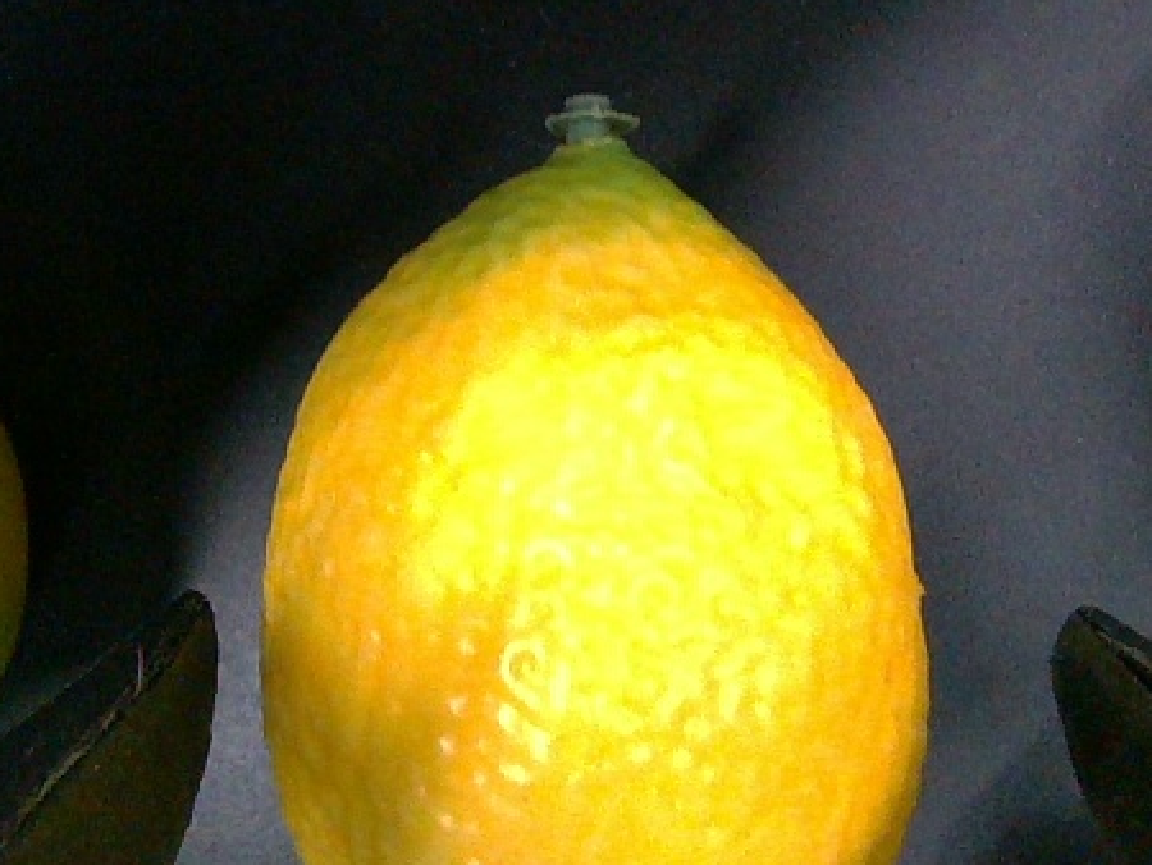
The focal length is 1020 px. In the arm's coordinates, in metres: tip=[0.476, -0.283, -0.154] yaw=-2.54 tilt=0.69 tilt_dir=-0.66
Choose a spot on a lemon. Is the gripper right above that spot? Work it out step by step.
Lemon: pixel (605, 554)
Going straight down, the gripper lands at: (631, 637)
Gap right in the image ≈ 0.003 m
Gap up in the image ≈ 0.009 m
Image right, in the arm's axes = (cos(yaw), sin(yaw)) = (cos(-2.54), sin(-2.54)) = (-0.824, -0.566)
Image up, in the arm's axes = (-sin(yaw), cos(yaw)) = (0.566, -0.824)
Move = gap right × image right + gap up × image up = 0.003 × (-0.824, -0.566) + 0.009 × (0.566, -0.824) = (0.003, -0.009) m
Target = tip + move = (0.476, -0.283) + (0.003, -0.009) = (0.479, -0.292) m
Distance to move = √(0.003² + (-0.009)²) = 0.009 m
Lined up (within 0.02 m)? 0.009 < 0.02, so yes
